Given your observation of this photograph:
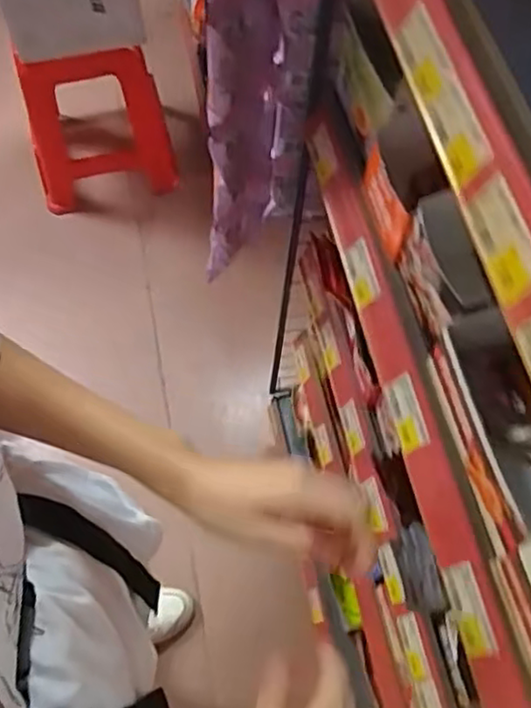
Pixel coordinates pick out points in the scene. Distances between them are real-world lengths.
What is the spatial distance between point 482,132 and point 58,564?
380 millimetres

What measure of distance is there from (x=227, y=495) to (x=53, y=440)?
0.13 m

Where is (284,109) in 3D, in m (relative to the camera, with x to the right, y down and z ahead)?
(0.019, -0.271, 0.756)

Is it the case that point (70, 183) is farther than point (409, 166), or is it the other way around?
point (70, 183)

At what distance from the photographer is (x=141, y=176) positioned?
158.9 cm

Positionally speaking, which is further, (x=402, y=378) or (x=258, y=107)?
(x=258, y=107)

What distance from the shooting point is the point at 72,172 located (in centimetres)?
157.0

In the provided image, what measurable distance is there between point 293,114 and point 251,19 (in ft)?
0.54

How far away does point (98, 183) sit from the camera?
1603mm

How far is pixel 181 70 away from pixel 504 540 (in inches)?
68.84

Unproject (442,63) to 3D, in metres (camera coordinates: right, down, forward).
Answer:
(0.097, -0.160, 0.382)

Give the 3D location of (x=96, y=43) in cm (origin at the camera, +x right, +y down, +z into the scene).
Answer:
(-32.0, -58.4, 125.5)

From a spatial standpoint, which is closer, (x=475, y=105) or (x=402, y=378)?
(x=475, y=105)

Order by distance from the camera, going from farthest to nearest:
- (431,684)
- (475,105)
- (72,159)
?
(72,159) > (431,684) > (475,105)

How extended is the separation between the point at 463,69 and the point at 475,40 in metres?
0.01

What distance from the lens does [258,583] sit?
4.596 feet

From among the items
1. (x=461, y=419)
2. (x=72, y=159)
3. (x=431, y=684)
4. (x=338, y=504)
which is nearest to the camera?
(x=338, y=504)

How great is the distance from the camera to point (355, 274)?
24.33 inches

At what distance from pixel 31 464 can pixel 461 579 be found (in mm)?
339

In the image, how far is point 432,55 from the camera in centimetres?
38.6

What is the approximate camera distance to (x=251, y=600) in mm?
1385

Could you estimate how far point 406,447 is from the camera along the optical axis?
1.834ft

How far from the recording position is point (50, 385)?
453mm
